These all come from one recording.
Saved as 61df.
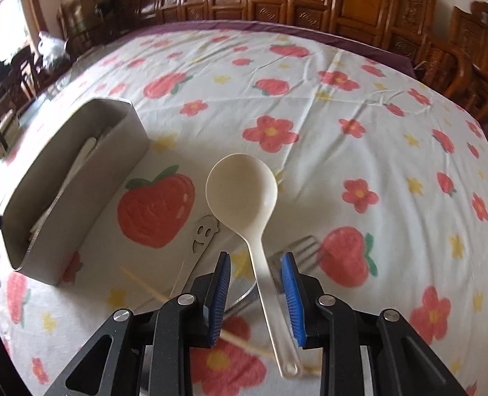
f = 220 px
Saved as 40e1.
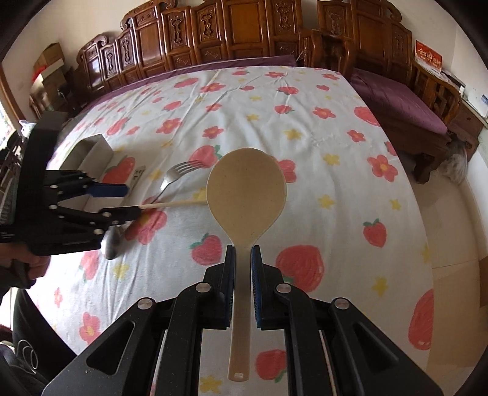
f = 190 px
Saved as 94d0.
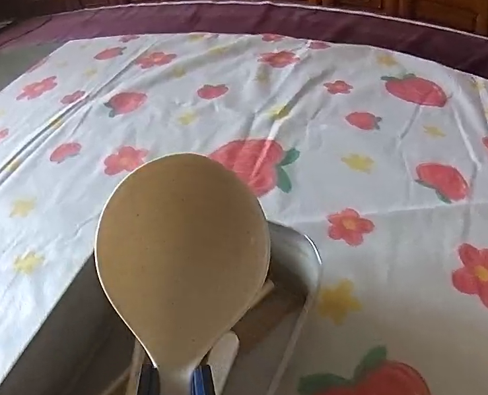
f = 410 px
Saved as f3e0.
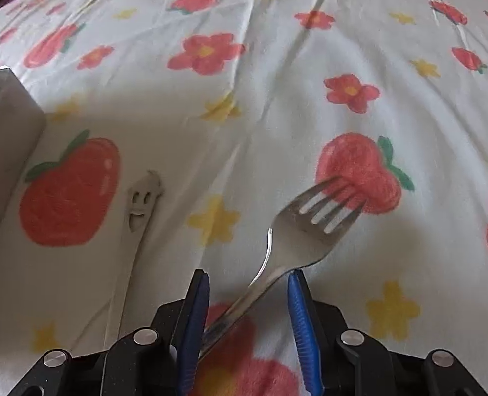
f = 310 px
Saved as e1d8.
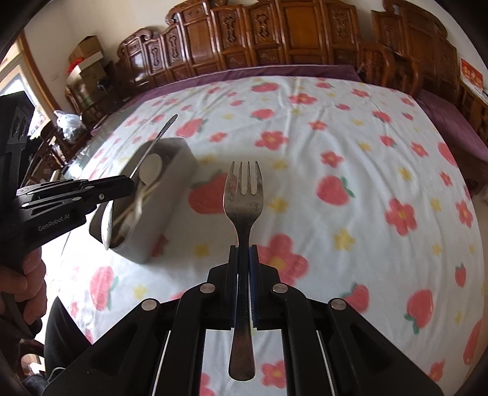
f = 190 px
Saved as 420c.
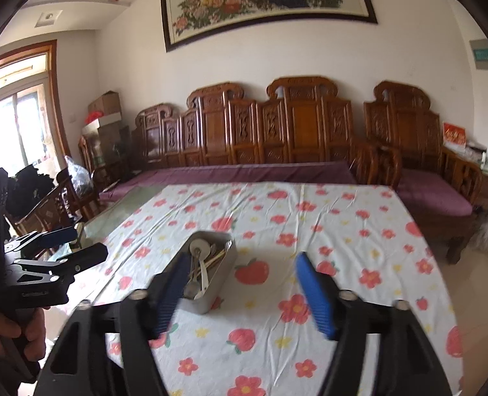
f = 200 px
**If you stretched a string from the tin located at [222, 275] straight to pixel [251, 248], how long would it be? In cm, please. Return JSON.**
{"answer_cm": 12.2}

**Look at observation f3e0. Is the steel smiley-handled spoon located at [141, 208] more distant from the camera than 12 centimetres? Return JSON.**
{"answer": true}

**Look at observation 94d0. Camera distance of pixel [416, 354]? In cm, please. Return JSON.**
{"answer_cm": 21.6}

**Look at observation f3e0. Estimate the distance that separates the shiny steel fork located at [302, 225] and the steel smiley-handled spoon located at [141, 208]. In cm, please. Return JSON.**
{"answer_cm": 8.1}

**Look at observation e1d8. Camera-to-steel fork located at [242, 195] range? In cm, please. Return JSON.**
{"answer_cm": 14.0}

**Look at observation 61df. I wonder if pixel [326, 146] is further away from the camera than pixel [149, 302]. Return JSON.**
{"answer": true}

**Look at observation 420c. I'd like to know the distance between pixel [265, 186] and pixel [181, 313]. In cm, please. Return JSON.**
{"answer_cm": 60.3}

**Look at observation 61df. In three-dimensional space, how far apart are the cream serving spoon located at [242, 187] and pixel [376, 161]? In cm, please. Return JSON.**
{"answer_cm": 14.7}

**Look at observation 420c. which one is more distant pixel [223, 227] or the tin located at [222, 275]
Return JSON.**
{"answer": "pixel [223, 227]"}

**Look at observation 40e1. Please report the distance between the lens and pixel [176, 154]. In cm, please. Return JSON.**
{"answer_cm": 28.1}

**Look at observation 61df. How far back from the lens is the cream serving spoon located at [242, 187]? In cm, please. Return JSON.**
{"answer_cm": 16.7}

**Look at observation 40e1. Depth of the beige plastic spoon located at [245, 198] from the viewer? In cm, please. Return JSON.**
{"answer_cm": 12.5}

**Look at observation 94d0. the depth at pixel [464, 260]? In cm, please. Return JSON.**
{"answer_cm": 26.5}

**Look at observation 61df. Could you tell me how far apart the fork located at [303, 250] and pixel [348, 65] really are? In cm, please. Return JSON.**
{"answer_cm": 36.5}

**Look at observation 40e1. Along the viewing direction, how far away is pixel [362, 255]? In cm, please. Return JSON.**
{"answer_cm": 16.6}

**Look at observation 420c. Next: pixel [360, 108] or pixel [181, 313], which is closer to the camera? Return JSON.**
{"answer": "pixel [181, 313]"}

